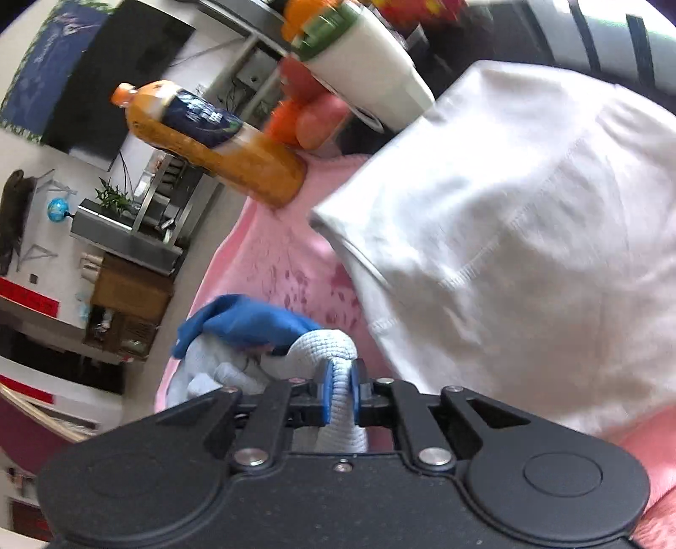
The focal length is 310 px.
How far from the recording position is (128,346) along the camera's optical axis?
6.995ft

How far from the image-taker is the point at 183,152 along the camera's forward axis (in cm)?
31.7

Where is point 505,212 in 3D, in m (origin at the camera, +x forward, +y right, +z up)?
(0.132, 0.076, 0.038)

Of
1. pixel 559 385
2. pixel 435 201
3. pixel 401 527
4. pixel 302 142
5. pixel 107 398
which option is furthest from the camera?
pixel 107 398

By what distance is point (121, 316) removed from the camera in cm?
198.4

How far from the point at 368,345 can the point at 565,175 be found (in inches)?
7.31

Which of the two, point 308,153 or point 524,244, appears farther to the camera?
point 308,153

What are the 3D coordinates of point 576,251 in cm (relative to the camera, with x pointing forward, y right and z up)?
(10.3, 9.5, 1.7)

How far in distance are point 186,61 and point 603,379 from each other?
245.9 centimetres

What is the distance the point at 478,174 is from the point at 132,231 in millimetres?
2338

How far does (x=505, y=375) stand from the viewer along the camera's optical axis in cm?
12.7

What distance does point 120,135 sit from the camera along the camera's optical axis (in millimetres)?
1568

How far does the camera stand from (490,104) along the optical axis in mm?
177

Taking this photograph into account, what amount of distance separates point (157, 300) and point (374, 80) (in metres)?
2.321

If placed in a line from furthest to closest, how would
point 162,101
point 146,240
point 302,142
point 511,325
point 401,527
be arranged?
point 146,240 → point 302,142 → point 162,101 → point 511,325 → point 401,527

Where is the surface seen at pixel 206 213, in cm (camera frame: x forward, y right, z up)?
(210.6, -101.2, 58.2)

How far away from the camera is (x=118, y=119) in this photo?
149.5cm

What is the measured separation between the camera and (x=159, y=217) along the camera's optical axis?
1.984 m

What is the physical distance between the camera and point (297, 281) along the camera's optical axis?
1.131 ft

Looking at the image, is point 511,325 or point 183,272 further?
point 183,272

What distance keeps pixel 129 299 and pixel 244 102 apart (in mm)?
1651

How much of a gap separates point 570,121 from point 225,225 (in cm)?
186.3
